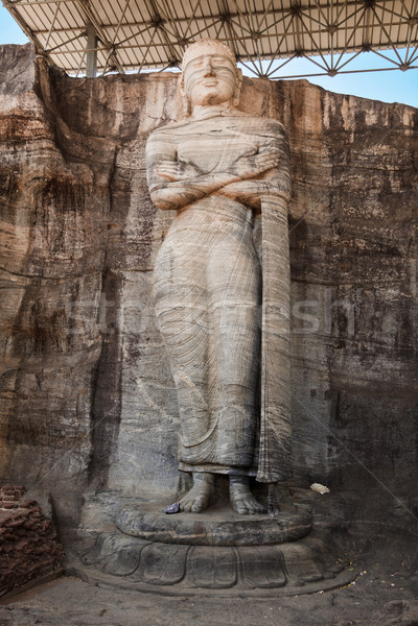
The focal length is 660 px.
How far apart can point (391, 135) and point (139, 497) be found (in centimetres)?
471

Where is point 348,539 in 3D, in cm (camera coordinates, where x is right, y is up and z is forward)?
(117, -191, 551)

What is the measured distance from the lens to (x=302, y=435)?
636 cm

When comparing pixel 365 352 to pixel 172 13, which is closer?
pixel 365 352

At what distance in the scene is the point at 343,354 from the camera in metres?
6.66

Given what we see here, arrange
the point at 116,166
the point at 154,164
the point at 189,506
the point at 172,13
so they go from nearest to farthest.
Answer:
the point at 189,506 < the point at 154,164 < the point at 116,166 < the point at 172,13

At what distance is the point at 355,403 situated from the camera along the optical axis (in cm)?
646

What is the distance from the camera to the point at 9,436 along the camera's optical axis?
6.43 m

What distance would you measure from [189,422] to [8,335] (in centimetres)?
234

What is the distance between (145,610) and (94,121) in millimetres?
5387

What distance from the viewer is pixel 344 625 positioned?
155 inches

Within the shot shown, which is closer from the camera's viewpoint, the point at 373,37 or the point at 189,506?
the point at 189,506

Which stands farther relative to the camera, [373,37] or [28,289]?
[373,37]

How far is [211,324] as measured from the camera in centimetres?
573

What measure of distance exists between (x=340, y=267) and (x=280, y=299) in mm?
1553

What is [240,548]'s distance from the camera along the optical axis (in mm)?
4648

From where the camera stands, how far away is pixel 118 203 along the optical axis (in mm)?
7223

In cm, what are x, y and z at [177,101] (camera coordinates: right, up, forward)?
(-36, 240, 745)

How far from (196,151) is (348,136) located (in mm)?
2070

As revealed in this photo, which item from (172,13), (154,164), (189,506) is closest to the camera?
(189,506)

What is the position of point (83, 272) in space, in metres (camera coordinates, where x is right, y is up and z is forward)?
(-1.34, 0.43, 6.99)

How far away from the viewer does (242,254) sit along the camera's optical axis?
19.2ft

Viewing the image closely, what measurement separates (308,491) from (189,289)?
7.02ft
